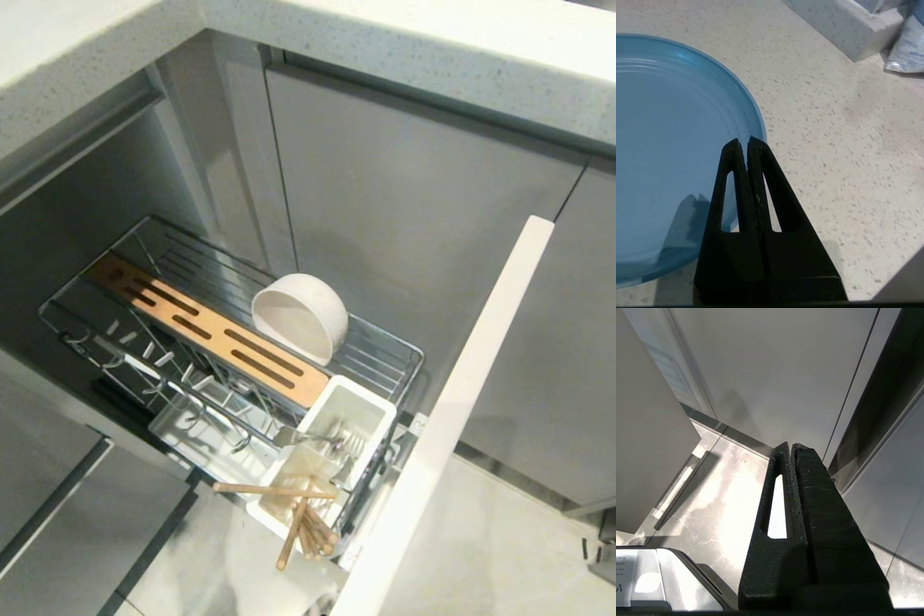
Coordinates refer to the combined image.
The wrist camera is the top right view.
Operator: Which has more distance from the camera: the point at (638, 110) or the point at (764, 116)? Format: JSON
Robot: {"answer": "point at (764, 116)"}
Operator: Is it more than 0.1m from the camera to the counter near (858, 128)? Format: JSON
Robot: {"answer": true}
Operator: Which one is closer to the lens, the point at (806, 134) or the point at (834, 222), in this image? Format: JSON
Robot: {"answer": "point at (834, 222)"}
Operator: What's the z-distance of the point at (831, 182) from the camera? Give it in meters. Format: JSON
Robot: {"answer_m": 0.234}
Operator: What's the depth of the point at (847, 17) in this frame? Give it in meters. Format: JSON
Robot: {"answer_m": 0.323}
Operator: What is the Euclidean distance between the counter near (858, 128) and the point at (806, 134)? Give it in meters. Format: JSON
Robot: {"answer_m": 0.055}
